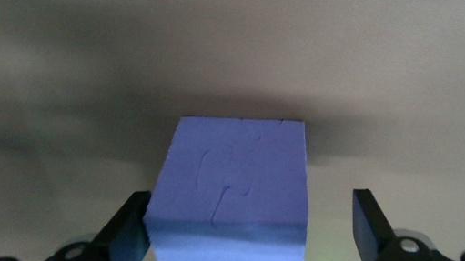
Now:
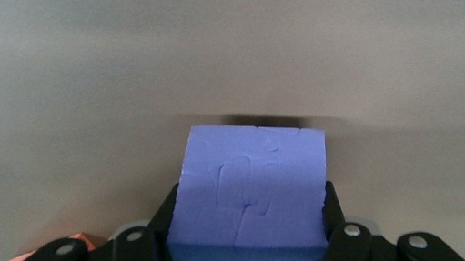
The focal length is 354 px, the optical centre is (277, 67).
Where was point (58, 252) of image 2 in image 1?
on the gripper
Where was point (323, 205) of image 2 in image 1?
on the gripper
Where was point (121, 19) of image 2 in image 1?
out of view
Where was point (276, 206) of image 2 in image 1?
moved
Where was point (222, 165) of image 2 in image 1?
moved
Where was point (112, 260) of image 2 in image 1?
on the gripper
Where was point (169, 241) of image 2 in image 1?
on the gripper
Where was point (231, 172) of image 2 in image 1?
moved
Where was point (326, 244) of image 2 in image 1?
on the gripper
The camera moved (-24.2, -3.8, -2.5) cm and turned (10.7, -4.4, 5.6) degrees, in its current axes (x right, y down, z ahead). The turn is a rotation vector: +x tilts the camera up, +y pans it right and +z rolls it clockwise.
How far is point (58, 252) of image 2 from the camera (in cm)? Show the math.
Same point in image 1: it moves with the camera, so can't triangulate
Depth by eye ≈ 10.2 cm
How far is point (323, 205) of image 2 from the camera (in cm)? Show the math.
Same point in image 1: it moves with the camera, so can't triangulate
Depth by eye ≈ 13.3 cm
